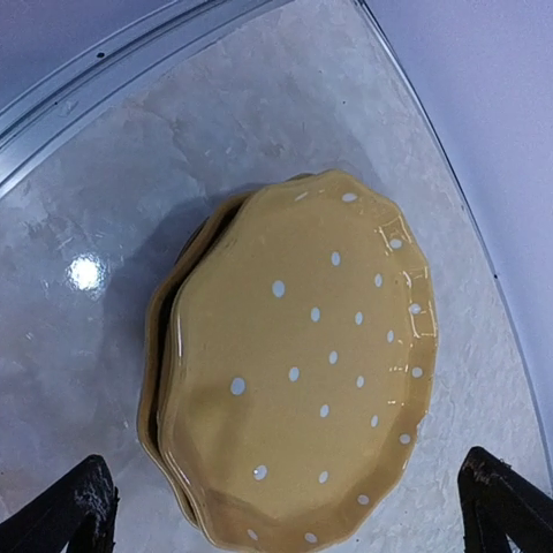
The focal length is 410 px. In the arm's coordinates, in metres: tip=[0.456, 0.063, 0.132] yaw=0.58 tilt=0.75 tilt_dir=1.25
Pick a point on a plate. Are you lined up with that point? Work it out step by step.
Plate: pixel (316, 454)
Spot straight below the gripper: (139, 377)
Gap right in the image ≈ 0.083 m
Gap up in the image ≈ -0.050 m
Image right, in the arm's axes = (cos(yaw), sin(yaw)) = (cos(0.58), sin(0.58)) = (0.836, 0.548)
Image up, in the arm's axes = (-sin(yaw), cos(yaw)) = (-0.548, 0.836)
Move = gap right × image right + gap up × image up = 0.083 × (0.836, 0.548) + (-0.050) × (-0.548, 0.836) = (0.097, 0.004) m
Goal = tip + move = (0.456, 0.063) + (0.097, 0.004) = (0.553, 0.067) m
Length of the move = √(0.097² + 0.004²) = 0.097 m
Lined up (within 0.02 m)? 0.097 ≥ 0.02, so no
